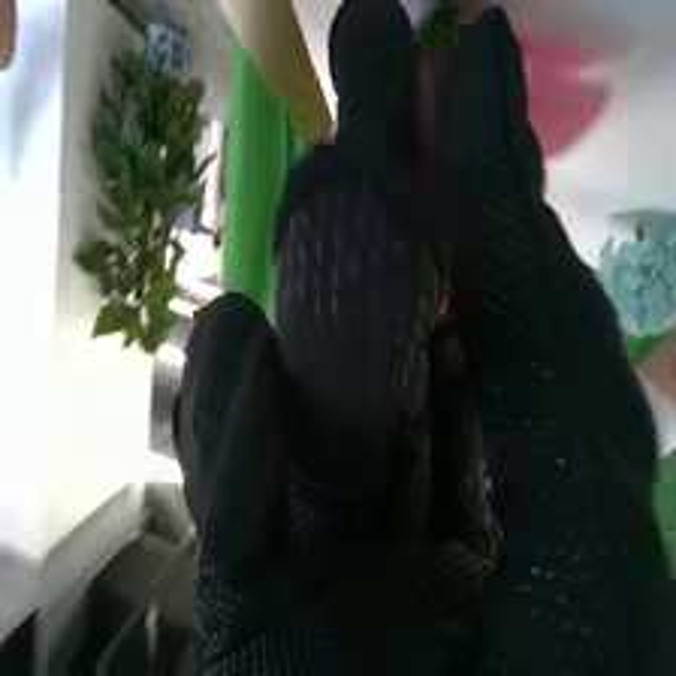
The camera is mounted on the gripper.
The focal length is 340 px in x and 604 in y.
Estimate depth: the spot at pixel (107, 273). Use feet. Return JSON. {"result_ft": 8.5}
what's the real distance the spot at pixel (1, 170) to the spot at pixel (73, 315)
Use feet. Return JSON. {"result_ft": 2.1}
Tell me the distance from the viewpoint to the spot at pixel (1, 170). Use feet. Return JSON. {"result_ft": 7.2}
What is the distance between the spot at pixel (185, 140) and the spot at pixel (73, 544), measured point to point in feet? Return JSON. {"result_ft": 6.7}
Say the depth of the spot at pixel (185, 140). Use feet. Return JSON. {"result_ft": 8.8}
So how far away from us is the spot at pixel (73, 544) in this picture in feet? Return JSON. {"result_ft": 8.9}
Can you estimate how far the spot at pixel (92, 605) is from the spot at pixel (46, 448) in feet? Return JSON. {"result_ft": 3.4}
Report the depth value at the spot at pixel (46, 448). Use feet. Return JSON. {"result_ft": 7.9}
